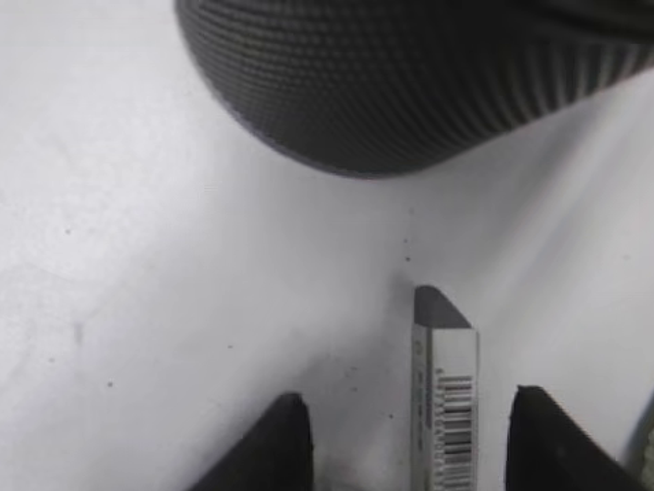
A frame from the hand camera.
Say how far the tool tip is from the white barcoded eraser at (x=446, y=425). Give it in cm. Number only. 2.2
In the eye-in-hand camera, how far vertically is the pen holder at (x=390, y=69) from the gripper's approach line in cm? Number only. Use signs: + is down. -6.6
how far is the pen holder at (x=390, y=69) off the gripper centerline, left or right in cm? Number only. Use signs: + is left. 0.3
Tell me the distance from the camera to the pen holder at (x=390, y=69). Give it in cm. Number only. 7.4
